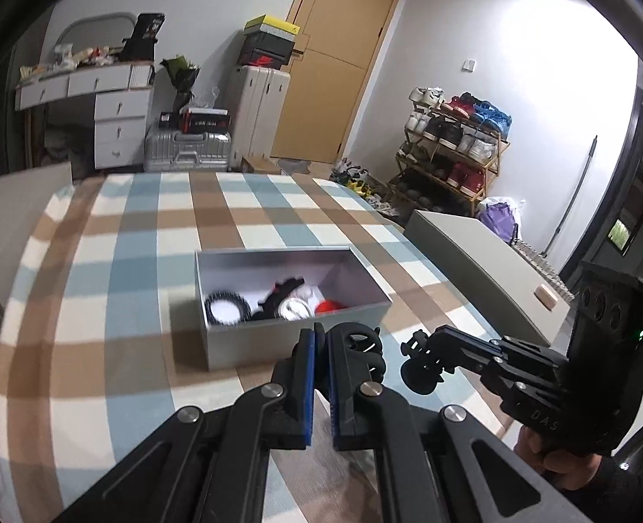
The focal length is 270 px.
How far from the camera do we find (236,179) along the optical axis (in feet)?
1.86

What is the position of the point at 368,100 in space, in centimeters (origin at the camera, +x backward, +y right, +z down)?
(-222.0, 44.8, -153.7)

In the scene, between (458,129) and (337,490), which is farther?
(458,129)

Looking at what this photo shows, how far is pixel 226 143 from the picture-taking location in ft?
4.20

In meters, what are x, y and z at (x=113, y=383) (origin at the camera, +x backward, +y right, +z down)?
(-0.164, -0.182, 0.104)

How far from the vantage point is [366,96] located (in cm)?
219.3

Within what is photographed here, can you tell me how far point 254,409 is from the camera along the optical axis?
2.68 inches

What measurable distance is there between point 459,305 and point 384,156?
202.6cm

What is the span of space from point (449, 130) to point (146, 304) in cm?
162.0

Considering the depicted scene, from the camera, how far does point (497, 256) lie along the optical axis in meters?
0.55

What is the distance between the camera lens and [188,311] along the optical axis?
0.26 meters

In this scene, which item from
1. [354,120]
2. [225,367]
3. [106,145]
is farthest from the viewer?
[354,120]

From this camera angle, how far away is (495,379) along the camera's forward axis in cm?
12.9

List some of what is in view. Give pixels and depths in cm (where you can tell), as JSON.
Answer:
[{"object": "open grey box", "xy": [241, 344], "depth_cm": 20.4}, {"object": "wooden door", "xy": [337, 60], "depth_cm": 184.2}, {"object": "checked tablecloth", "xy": [145, 243], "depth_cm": 31.5}, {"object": "grey block", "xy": [473, 261], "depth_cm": 47.4}, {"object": "shoe rack", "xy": [451, 147], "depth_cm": 133.3}, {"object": "black spiky ring", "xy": [228, 307]}]

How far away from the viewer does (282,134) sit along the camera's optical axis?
2.13 meters

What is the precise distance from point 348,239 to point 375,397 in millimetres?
423

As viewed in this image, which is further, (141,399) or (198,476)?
(141,399)

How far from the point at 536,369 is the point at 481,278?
0.35 meters
